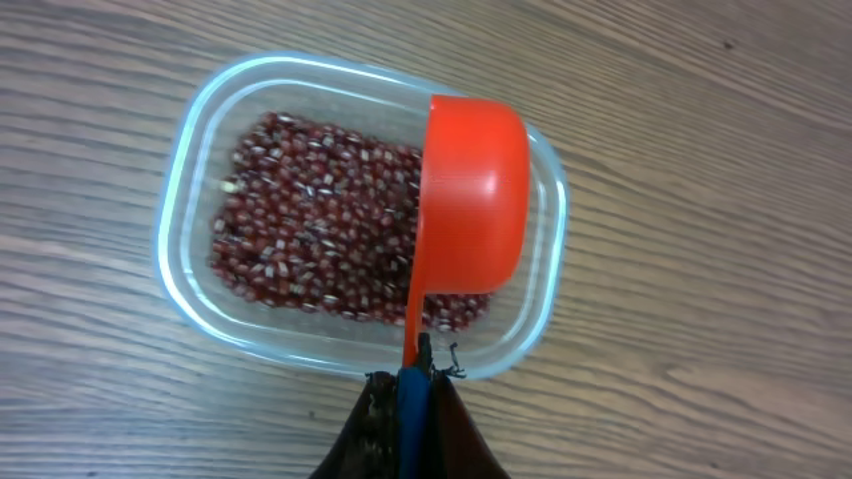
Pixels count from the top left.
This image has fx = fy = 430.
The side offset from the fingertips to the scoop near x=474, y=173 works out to 1.3 cm right.
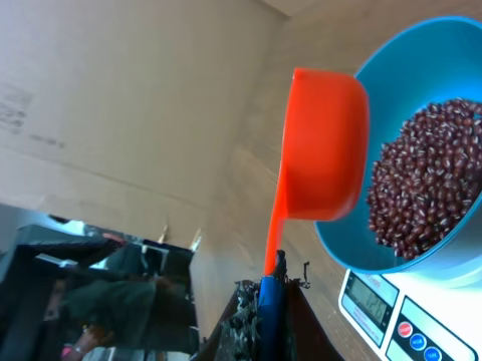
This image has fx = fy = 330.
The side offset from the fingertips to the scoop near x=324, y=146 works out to 1.6 cm right.
